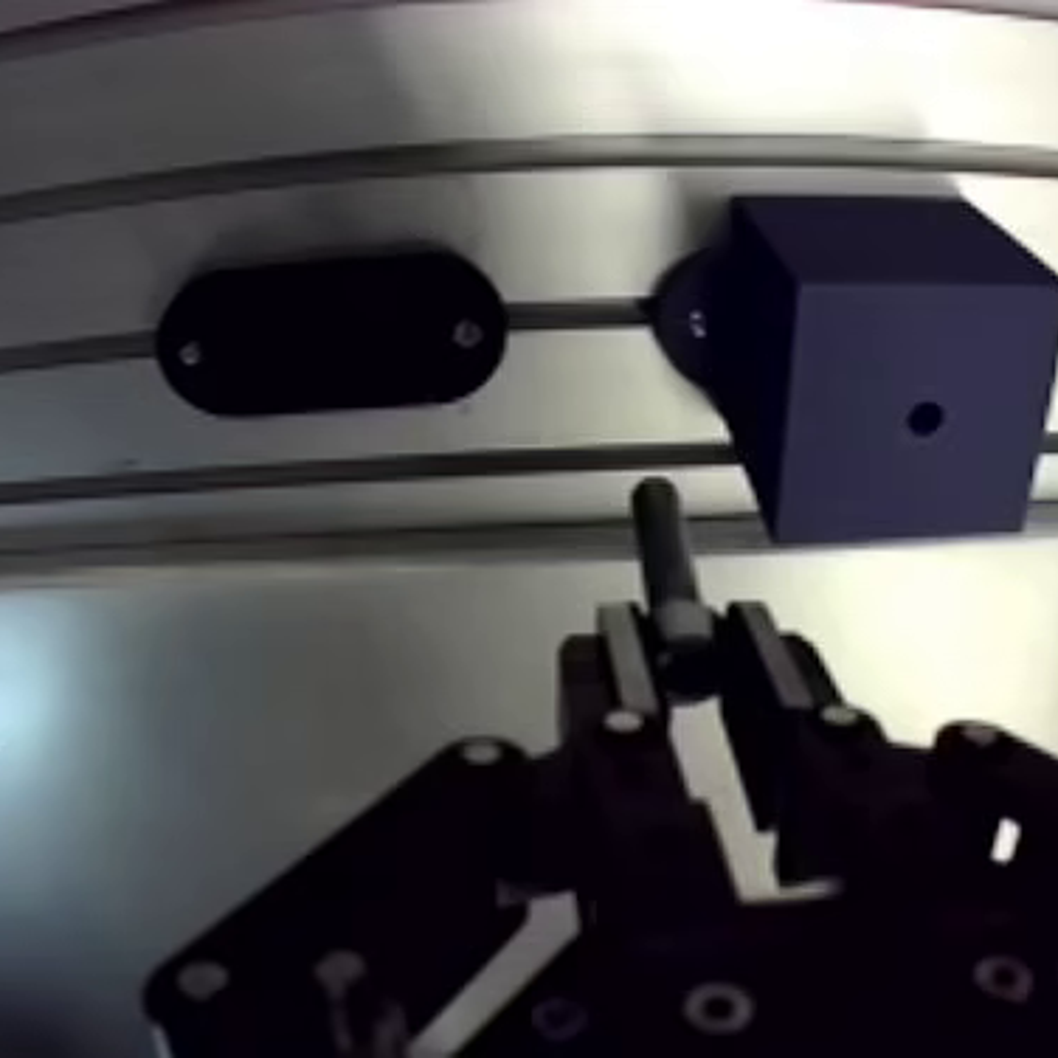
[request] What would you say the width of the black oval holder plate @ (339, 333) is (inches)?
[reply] 1.7 inches or so.
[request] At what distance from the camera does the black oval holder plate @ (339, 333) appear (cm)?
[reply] About 30.0 centimetres from the camera.
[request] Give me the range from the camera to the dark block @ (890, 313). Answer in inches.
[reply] The camera is 9.5 inches from the dark block @ (890, 313).
